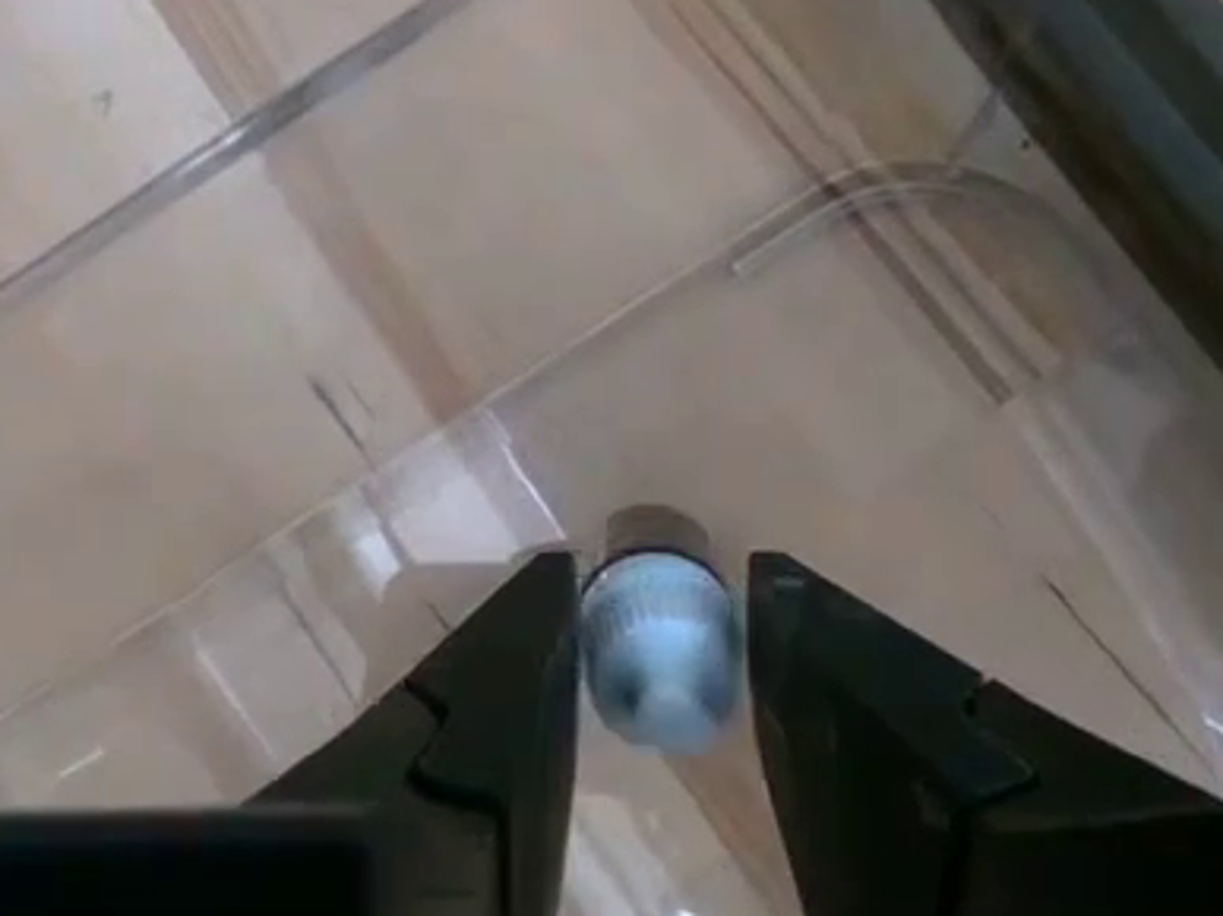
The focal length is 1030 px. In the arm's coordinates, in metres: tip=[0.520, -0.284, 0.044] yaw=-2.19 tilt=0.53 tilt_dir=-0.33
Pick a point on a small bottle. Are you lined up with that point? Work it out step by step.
Small bottle: at (665, 639)
Going straight down, the gripper lands at: (662, 590)
Offset right in the image ≈ 0.001 m
Offset up in the image ≈ -0.004 m
Image right, in the arm's axes = (cos(yaw), sin(yaw)) = (cos(-2.19), sin(-2.19)) = (-0.580, -0.814)
Image up, in the arm's axes = (-sin(yaw), cos(yaw)) = (0.814, -0.580)
Move = offset right × image right + offset up × image up = 0.001 × (-0.580, -0.814) + (-0.004) × (0.814, -0.580) = (-0.004, 0.002) m
New position = tip + move = (0.520, -0.284) + (-0.004, 0.002) = (0.516, -0.282) m
Distance to move = √((-0.004)² + 0.002²) = 0.004 m
Lined up (within 0.02 m)? 0.004 < 0.02, so yes
